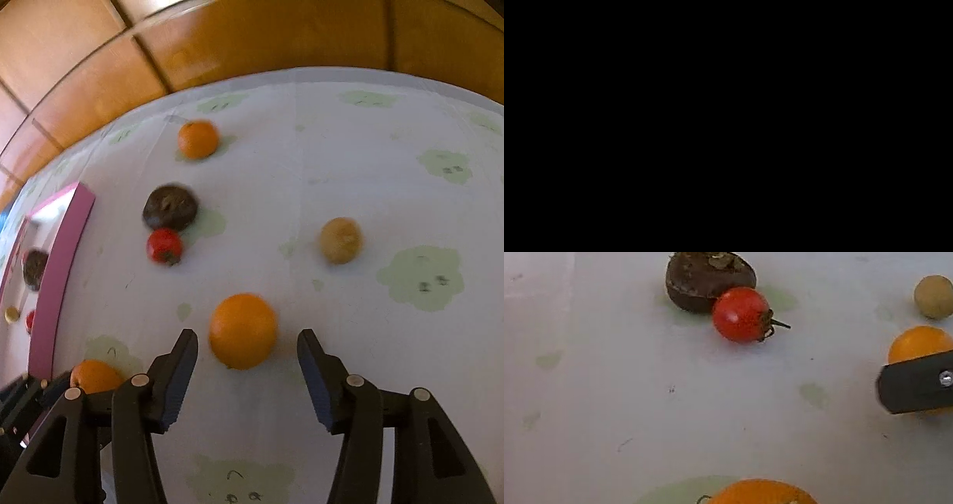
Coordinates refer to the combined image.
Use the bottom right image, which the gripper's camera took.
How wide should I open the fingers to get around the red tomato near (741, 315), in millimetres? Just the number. 27
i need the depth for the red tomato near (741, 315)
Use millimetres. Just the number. 177
